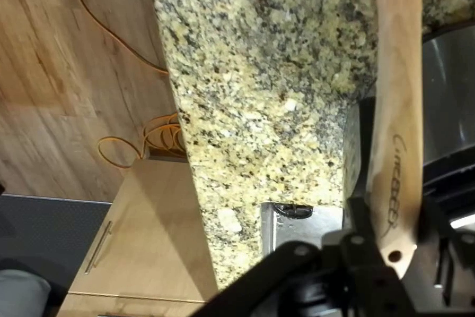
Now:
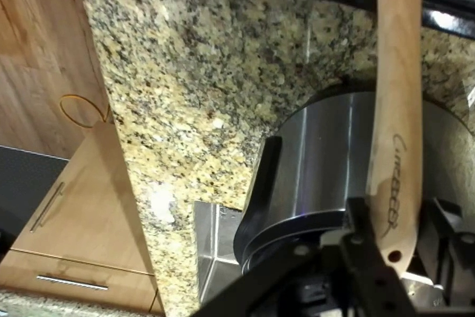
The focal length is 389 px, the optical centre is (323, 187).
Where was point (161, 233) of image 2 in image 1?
[228, 246]
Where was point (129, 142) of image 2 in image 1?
[195, 142]
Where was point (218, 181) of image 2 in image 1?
[289, 175]
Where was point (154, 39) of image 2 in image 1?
[224, 13]
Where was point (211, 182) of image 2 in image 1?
[281, 177]
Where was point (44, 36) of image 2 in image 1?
[79, 82]
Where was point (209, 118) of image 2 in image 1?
[281, 100]
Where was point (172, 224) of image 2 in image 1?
[238, 234]
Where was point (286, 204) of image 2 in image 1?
hidden
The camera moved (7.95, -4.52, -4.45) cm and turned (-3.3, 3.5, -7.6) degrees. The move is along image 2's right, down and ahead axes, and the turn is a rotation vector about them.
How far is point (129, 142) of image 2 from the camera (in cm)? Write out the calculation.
In image 1: (195, 142)
Lens distortion: small
With the camera's turn undone = (195, 142) rotated by (3.3, -3.5, 7.6) degrees = (176, 99)
Parallax in x = 176 - 129 = 47 px
Pixels from centre = 176 - 323 = -147 px
Depth = (focal length * move right - pixels from centre * move ahead) / parallax = (389 * 7.95 - (-147) * (-4.45)) / 47 = (3092.55 - 654.15) / 47 = 2438.4 / 47 = 51.9 cm
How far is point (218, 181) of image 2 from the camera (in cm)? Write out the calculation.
In image 1: (289, 175)
Lens distortion: small
With the camera's turn undone = (289, 175) rotated by (3.3, -3.5, 7.6) degrees = (268, 146)
Parallax in x = 268 - 218 = 50 px
Pixels from centre = 268 - 323 = -55 px
Depth = (focal length * move right - pixels from centre * move ahead) / parallax = (389 * 7.95 - (-55) * (-4.45)) / 50 = (3092.55 - 244.75) / 50 = 2847.8 / 50 = 57.0 cm
